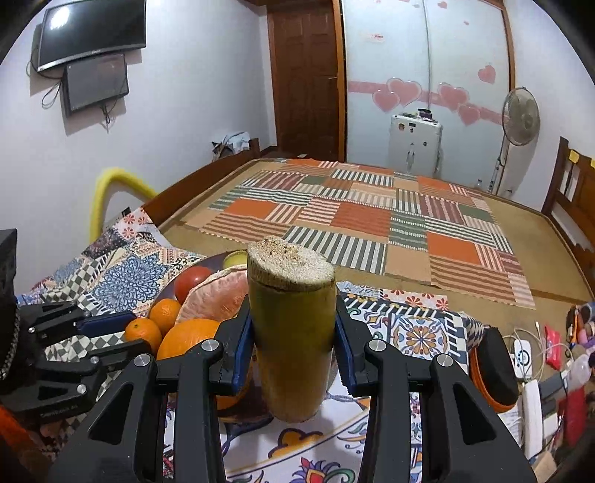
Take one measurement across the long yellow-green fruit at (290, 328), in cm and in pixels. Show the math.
Actual size ≈ 3.3 cm
Endpoints: (254, 331), (334, 326)
Apparent size = √((334 - 254)² + (331 - 326)²) = 80 px
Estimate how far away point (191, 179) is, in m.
0.868
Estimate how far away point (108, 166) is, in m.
0.931
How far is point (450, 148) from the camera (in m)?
1.433
